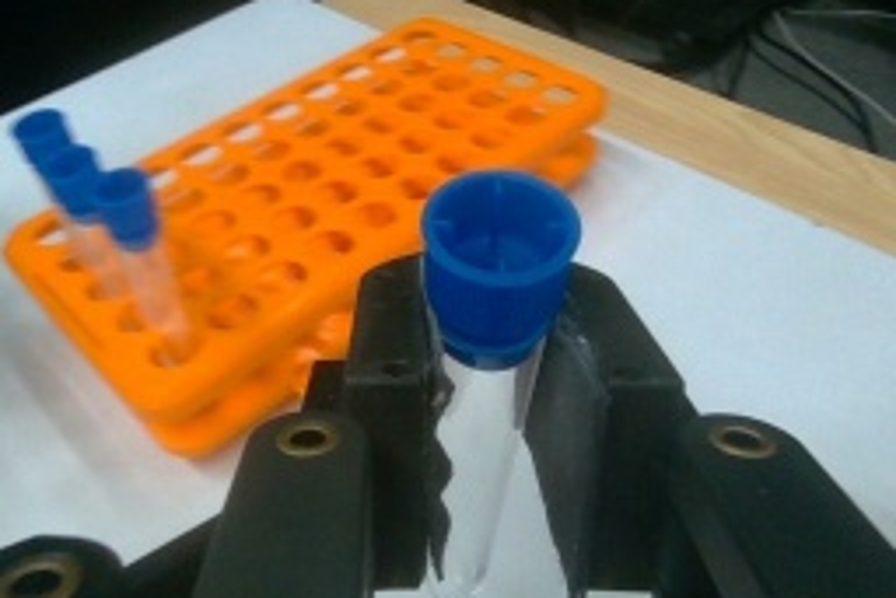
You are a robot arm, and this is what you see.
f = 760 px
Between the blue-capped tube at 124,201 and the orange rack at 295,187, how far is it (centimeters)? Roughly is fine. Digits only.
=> 11
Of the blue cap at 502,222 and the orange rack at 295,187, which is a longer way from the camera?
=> orange rack
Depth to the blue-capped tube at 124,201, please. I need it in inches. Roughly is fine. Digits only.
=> 8
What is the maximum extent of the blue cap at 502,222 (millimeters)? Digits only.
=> 19
